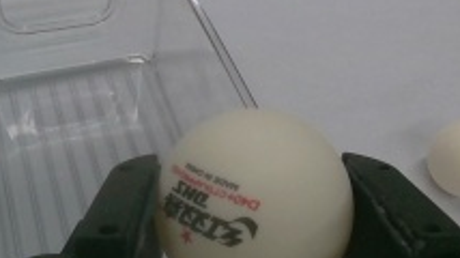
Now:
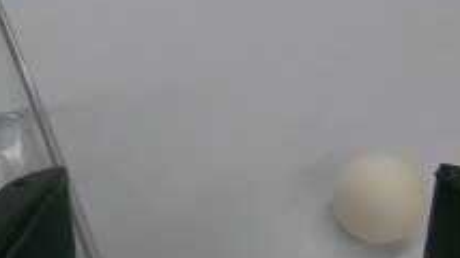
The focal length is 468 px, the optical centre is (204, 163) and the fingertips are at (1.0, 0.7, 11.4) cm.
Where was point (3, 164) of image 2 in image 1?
[124, 106]
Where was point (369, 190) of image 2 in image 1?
out of view
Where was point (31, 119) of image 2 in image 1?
[154, 66]
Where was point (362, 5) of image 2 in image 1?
out of view
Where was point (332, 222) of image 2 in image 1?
[425, 177]
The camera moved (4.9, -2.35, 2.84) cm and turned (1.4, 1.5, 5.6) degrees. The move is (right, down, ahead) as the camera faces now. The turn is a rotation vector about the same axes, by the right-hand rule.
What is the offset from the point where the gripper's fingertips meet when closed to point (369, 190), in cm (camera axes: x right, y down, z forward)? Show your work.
Same point in image 1: out of view, so can't triangulate
Estimated depth ~ 19.3 cm
Right of the camera = (x - centre x) * depth / focal length = (369 - 204) * 19.3 / 468 = 6.8 cm
Down from the camera = (y - centre y) * depth / focal length = (190 - 163) * 19.3 / 468 = 1.1 cm
Offset = (right, down, depth) - fingertips = (6.8, 1.1, 19.3) - (1.0, 0.7, 11.4) = (5.8, 0.4, 7.9) cm
Is that point where the fingertips would close? no
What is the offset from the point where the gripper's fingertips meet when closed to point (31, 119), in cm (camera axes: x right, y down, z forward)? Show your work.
Same point in image 1: (154, 66)
Lens distortion: small
Corrected for the turn = (154, 66) rotated by (-1.4, -1.5, -5.6) degrees = (133, 83)
Parallax in x = 133 - 31 = 102 px
Pixels from centre = 133 - 204 = -71 px
Depth = (focal length * move right - pixels from centre * move ahead) / parallax = (468 * 4.9 - (-71) * 2.84) / 102 = (2293.2 - (-201.64)) / 102 = 2494.84 / 102 = 24.5 cm
Right of the camera = (x - centre x) * depth / focal length = (31 - 204) * 24.5 / 468 = -9.1 cm
Down from the camera = (y - centre y) * depth / focal length = (119 - 163) * 24.5 / 468 = -2.3 cm
Offset = (right, down, depth) - fingertips = (-9.1, -2.3, 24.5) - (1.0, 0.7, 11.4) = (-10.1, -3.0, 13.1) cm
Is that point where the fingertips would close? no
